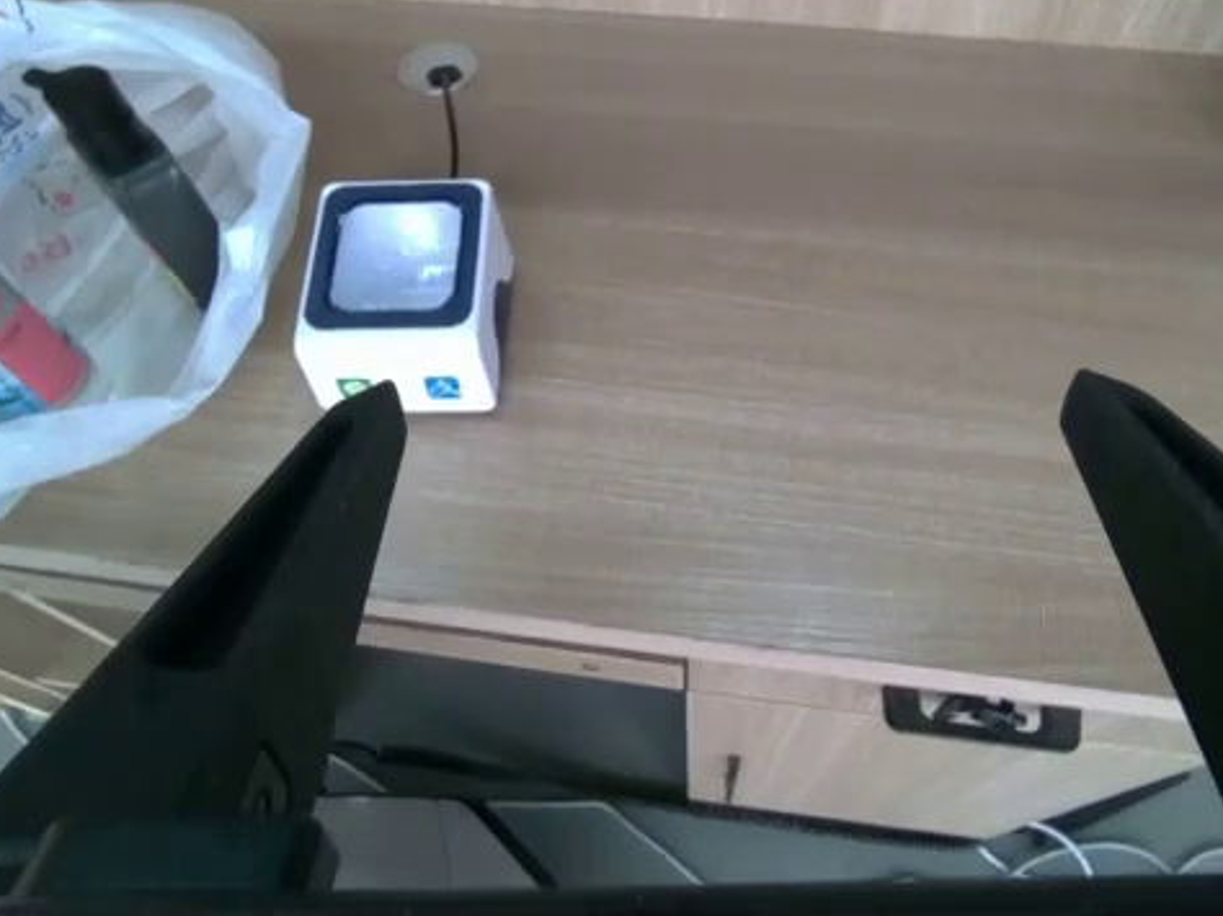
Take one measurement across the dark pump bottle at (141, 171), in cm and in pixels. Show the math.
Actual size ~ 3.8 cm
Edge pixels: (108, 196), (168, 151)
Size in the image = sqrt((168 - 108)**2 + (196 - 151)**2) = 75 px
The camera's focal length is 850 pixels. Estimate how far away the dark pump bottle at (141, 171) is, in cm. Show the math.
Depth = focal length * actual size / size in the image = 850 * 3.8 / 75 = 43.1 cm
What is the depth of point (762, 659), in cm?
41.3
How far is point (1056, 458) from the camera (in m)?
0.454
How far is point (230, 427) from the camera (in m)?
0.459
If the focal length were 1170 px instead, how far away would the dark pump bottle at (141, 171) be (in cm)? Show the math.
Depth = focal length * actual size / size in the image = 1170 * 3.8 / 75 = 59.3 cm
